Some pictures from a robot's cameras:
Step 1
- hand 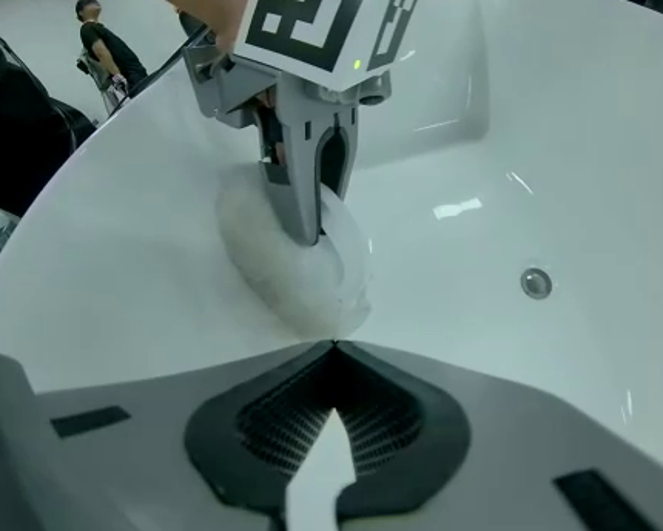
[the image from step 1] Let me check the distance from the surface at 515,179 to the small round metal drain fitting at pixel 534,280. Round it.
Measured in 3D, the distance from the surface at 515,179 to the small round metal drain fitting at pixel 534,280 is 0.26 m.
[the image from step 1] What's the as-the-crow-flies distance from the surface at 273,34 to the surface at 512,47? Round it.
Taking depth into account, the surface at 273,34 and the surface at 512,47 are 0.65 m apart.
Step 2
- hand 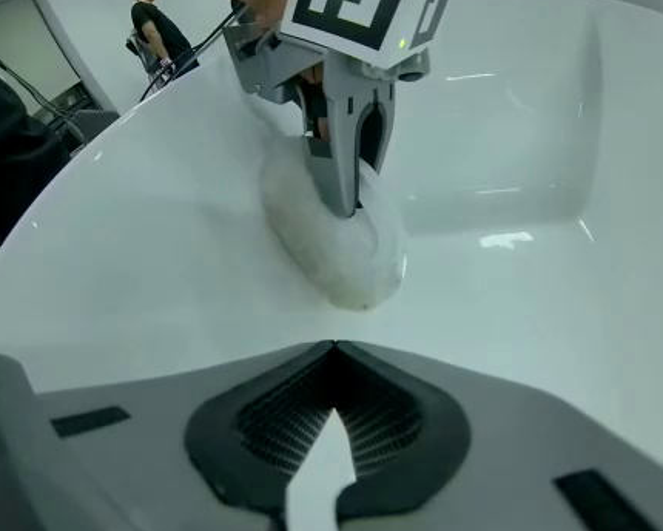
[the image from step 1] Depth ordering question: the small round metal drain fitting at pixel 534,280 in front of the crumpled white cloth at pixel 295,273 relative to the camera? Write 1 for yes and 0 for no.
0
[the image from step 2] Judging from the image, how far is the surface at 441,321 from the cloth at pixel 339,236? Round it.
Measured point to point, the surface at 441,321 and the cloth at pixel 339,236 are 0.31 m apart.
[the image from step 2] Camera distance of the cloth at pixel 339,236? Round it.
From the lens, the cloth at pixel 339,236 is about 0.20 m away.
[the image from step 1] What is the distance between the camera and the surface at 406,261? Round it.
From the lens, the surface at 406,261 is about 0.48 m away.
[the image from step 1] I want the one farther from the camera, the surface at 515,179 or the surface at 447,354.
Checking the surface at 515,179 against the surface at 447,354, the farther from the camera turns out to be the surface at 515,179.
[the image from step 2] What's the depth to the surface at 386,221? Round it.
The range from the camera to the surface at 386,221 is 0.19 m.
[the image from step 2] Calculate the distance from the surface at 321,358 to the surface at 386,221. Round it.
The distance separating the surface at 321,358 and the surface at 386,221 is roughly 0.13 m.
